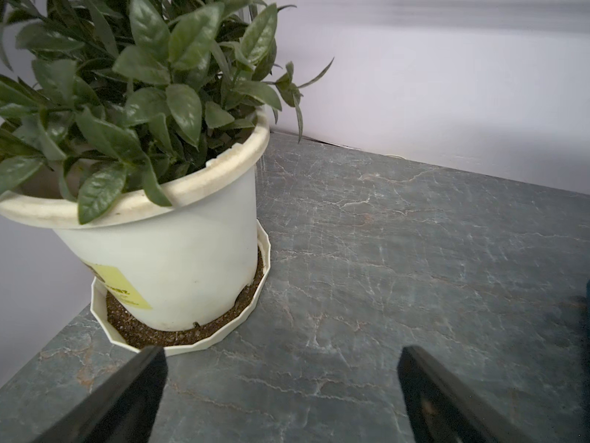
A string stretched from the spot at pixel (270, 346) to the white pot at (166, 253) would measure 115 millimeters.
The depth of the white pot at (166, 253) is 138 millimeters.
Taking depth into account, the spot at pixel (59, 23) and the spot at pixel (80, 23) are 11 millimeters apart.
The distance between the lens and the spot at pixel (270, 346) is 203 millimeters.
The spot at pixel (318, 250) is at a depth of 275 millimeters.
